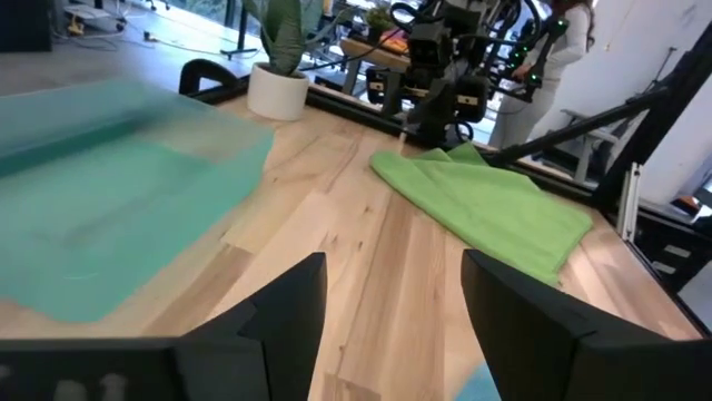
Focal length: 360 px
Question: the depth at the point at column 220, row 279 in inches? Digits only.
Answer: 11.3

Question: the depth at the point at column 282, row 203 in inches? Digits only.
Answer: 16.0

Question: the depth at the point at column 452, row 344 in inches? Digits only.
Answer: 11.8

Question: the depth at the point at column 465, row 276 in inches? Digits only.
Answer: 4.1

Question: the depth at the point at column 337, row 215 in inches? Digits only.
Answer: 16.4

